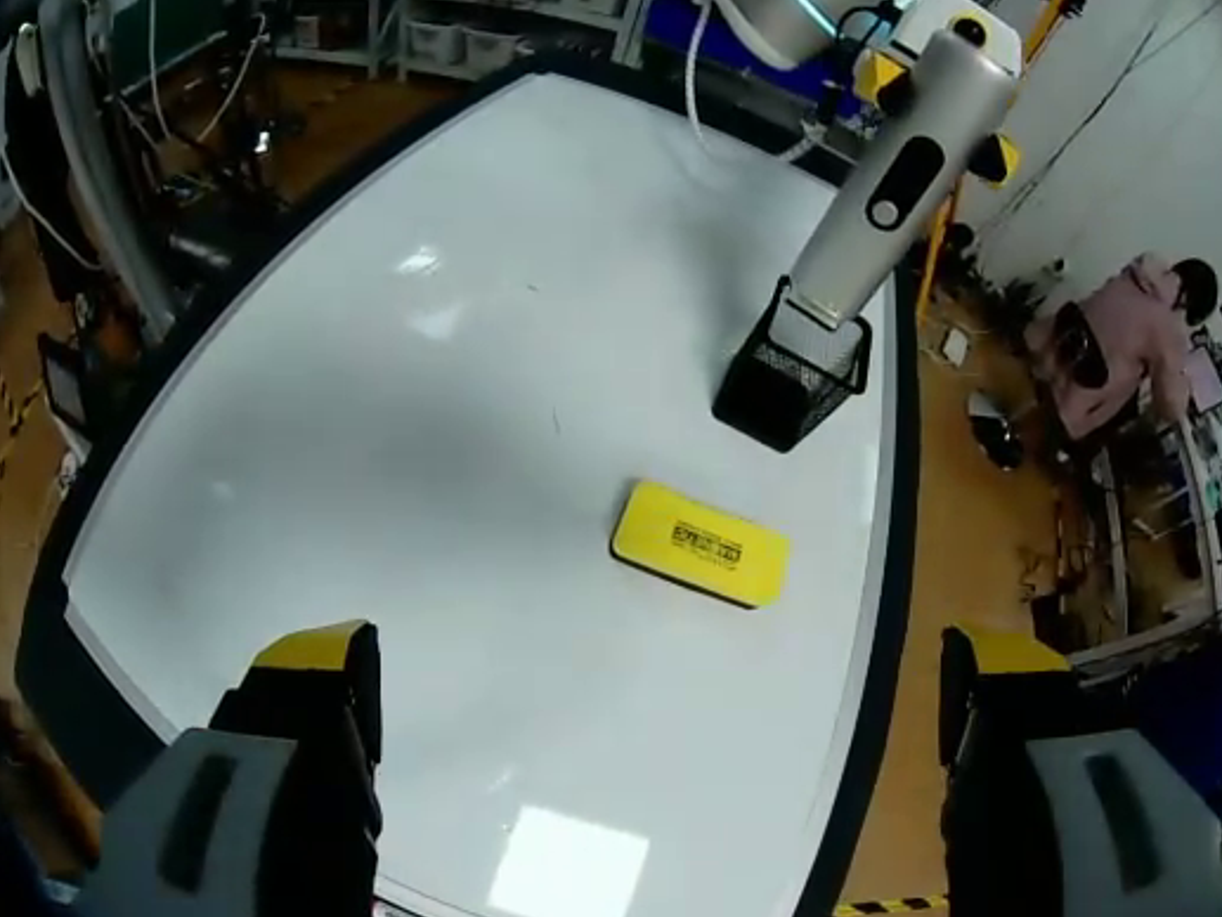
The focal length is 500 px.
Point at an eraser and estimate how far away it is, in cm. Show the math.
Pixel: (700, 547)
Edge pixels: (687, 585), (718, 508)
Span in the image = √((718 − 687)² + (585 − 508)²) = 83 px
Actual span ≈ 5.3 cm
Distance from the camera = focal length × actual span ÷ span in the image = 500 × 5.3 ÷ 83 = 31.9 cm
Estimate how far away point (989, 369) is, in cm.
194.6
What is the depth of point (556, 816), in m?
0.213
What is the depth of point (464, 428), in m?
0.320
